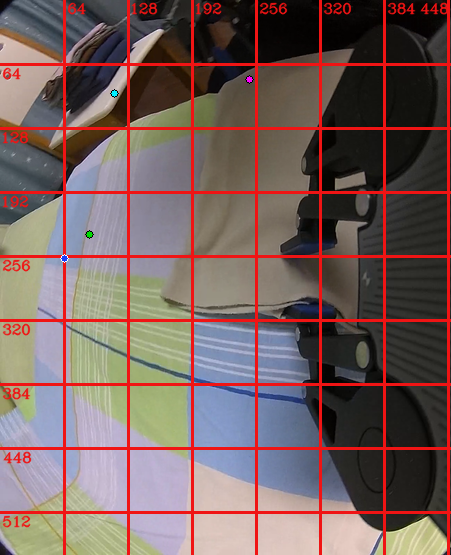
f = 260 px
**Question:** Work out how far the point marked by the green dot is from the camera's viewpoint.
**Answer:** 0.270 m

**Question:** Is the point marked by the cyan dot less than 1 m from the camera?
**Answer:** Yes

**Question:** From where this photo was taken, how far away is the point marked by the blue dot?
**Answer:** 0.293 m

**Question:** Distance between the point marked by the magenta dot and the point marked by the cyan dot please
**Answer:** 0.537 m

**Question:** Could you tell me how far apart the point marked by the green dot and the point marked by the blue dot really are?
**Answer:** 0.063 m

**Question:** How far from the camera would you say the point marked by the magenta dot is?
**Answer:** 0.191 m

